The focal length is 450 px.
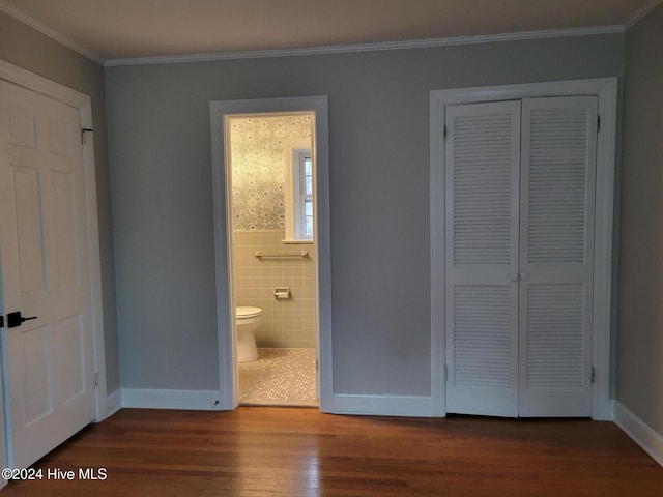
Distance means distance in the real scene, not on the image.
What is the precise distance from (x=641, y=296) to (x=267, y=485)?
227 centimetres

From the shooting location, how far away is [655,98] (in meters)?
2.41

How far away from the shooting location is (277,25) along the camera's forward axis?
2.53m

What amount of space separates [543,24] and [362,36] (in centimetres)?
104

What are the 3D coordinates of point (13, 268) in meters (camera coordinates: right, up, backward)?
(-1.62, -0.10, -2.30)

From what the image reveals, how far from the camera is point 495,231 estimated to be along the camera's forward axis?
2828 millimetres

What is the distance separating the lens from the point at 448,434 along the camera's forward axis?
2744 millimetres

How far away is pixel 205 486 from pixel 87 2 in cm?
247

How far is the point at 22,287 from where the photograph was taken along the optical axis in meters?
2.36

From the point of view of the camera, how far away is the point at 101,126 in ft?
9.96

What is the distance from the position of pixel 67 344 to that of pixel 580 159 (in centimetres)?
329

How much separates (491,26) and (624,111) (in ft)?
3.10

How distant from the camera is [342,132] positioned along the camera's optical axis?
9.59 ft

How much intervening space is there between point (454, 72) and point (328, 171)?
986mm

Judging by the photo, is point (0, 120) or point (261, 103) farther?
point (261, 103)

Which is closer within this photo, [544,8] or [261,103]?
[544,8]

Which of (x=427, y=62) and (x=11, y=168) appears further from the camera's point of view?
(x=427, y=62)

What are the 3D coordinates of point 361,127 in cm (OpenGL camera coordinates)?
(19, 78, -290)

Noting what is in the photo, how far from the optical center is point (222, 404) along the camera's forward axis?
124 inches

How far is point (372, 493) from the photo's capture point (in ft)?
7.13

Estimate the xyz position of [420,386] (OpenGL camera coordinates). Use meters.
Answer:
(0.58, -0.91, -2.98)
